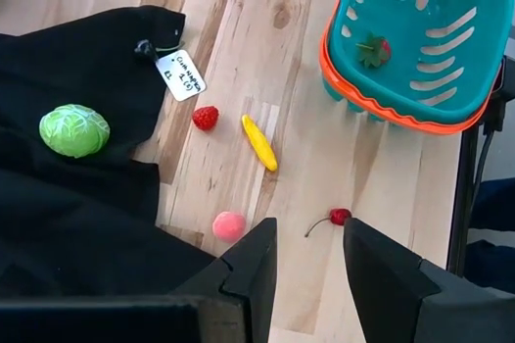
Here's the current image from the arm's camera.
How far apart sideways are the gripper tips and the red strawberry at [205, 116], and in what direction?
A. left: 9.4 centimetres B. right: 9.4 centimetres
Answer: A. left: 9.4 centimetres
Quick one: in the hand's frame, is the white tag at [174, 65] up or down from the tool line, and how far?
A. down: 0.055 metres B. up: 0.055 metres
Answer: B. up: 0.055 metres
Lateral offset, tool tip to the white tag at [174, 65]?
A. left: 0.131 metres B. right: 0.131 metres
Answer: A. left: 0.131 metres
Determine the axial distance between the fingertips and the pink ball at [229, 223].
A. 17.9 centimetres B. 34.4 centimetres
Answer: A. 17.9 centimetres
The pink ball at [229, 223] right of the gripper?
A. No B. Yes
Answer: A. No
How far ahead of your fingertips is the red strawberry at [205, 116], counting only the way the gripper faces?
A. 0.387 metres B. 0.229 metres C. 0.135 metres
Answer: B. 0.229 metres
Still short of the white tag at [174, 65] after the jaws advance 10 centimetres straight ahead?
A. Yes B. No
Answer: A. Yes
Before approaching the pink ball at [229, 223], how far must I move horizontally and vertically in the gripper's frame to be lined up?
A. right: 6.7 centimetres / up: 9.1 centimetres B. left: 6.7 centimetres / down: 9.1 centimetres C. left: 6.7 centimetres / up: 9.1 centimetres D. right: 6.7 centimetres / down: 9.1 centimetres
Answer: B. left: 6.7 centimetres / down: 9.1 centimetres
